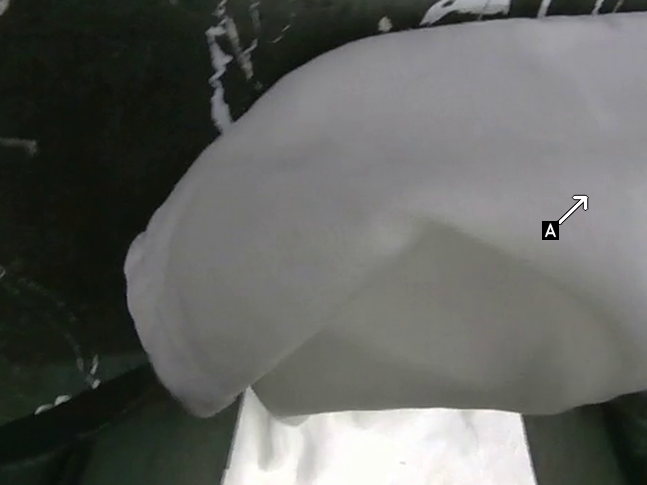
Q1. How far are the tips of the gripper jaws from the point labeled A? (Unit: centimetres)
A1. 6.3 cm

